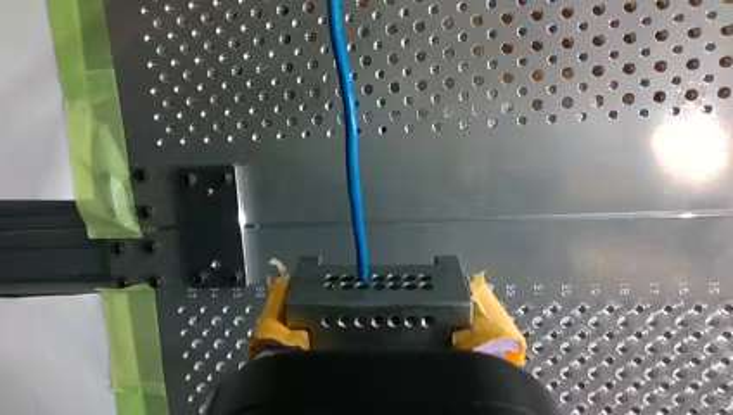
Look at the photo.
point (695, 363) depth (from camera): 382 mm
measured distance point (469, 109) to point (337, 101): 97 mm
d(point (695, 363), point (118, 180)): 467 mm
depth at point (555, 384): 405 mm
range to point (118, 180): 428 mm
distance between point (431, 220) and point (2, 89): 373 mm
